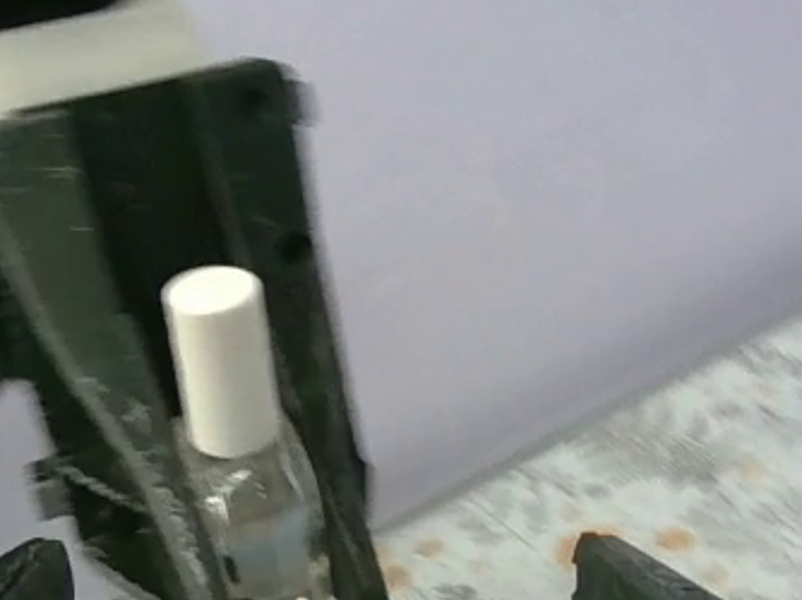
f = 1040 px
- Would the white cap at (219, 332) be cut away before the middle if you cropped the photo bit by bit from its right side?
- no
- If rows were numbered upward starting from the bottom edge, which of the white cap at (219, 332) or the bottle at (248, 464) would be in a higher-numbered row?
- the white cap
